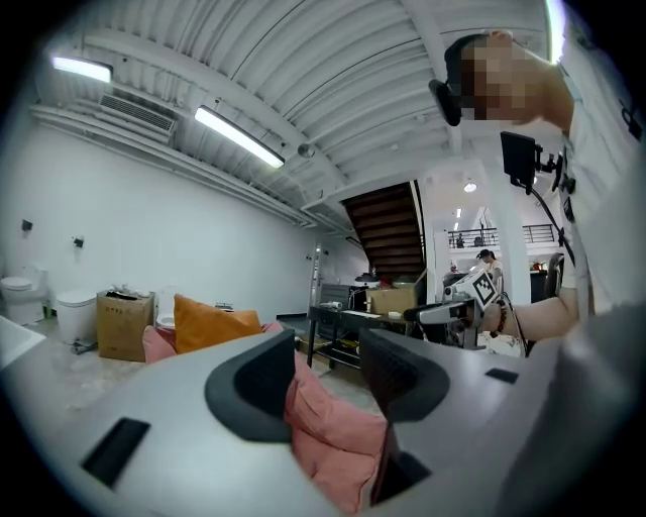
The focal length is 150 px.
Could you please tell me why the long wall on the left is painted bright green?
The long wall on the left is actually white, not green.

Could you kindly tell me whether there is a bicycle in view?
No, there is no bicycle in view.

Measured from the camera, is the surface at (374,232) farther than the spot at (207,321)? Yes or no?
yes

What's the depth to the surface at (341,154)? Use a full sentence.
The camera is separated from the surface at (341,154) by 1.99 meters.

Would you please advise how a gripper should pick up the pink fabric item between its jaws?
Please close the jaws gently on a thick fold of the soft fabric, then lift it slowly so it doesn't slip or snag.

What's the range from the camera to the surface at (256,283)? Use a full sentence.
The range from the camera to the surface at (256,283) is 2.81 meters.

